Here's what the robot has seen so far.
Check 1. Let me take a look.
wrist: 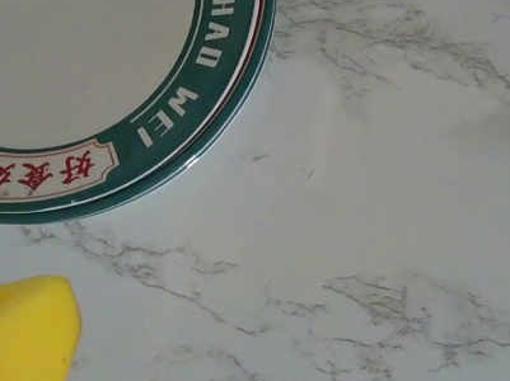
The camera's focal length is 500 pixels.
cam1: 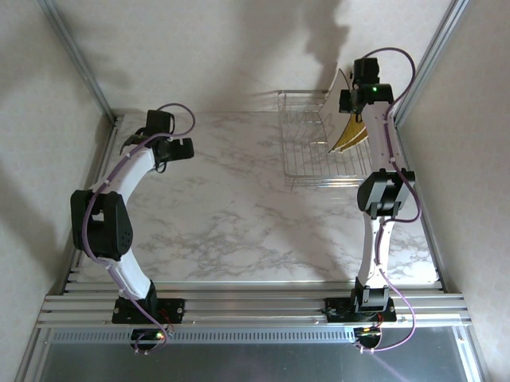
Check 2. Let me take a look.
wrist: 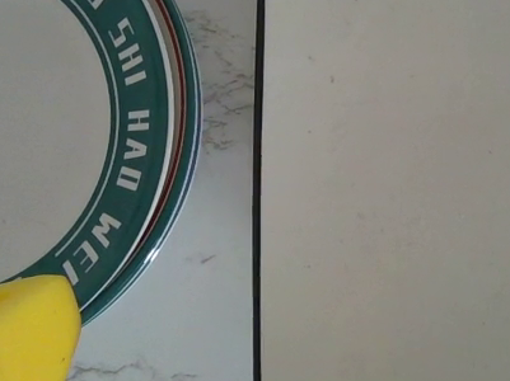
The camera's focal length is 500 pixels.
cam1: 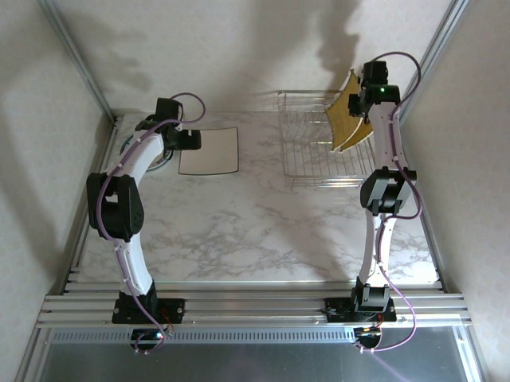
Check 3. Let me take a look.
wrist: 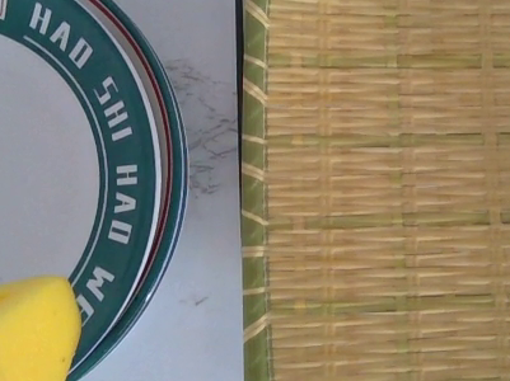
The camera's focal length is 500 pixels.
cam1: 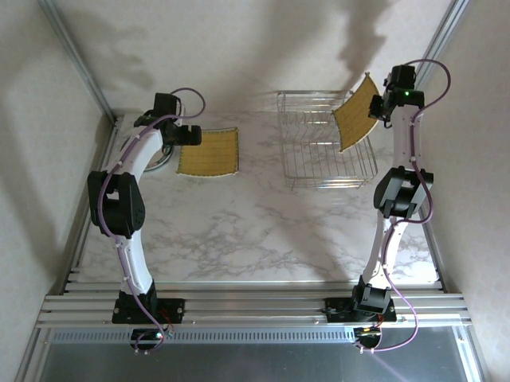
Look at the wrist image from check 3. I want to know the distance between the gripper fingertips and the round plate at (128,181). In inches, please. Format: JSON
{"answer_in": 4.8}
